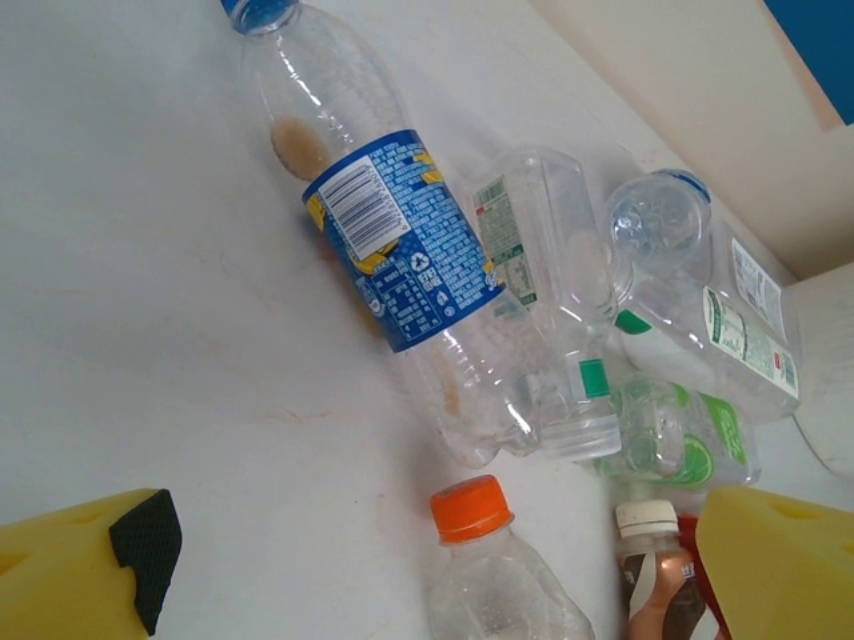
Question: If a robot mixed up left and right and fetched what it thought was the right one of the red-and-gold labelled bottle @ (669, 610) and the blue-and-yellow label @ (387, 212) in this image, which would it bring, the blue-and-yellow label @ (387, 212) or the red-and-gold labelled bottle @ (669, 610)?
Answer: The blue-and-yellow label.

Question: If an object at the centre and the red-and-gold labelled bottle @ (669, 610) were listed from left to right, would the red-and-gold labelled bottle @ (669, 610) be listed after or before the centre object?
Answer: After.

Question: Turn the image a quarter turn anticlockwise: which of the blue-and-yellow label @ (387, 212) or the red-and-gold labelled bottle @ (669, 610) is then nearer the left-hand edge?
Answer: The blue-and-yellow label.

Question: Suppose someone mistakenly exchanged the positions of the blue-and-yellow label @ (387, 212) and the green-and-white label @ (734, 334). Would the green-and-white label @ (734, 334) end up on the left or right of the blue-and-yellow label @ (387, 212) from this camera's view?
Answer: Left.

Question: Zoomed in at the top of this image and scrolling down, which of the red-and-gold labelled bottle @ (669, 610) or the blue-and-yellow label @ (387, 212) comes into view first?
Answer: The blue-and-yellow label.

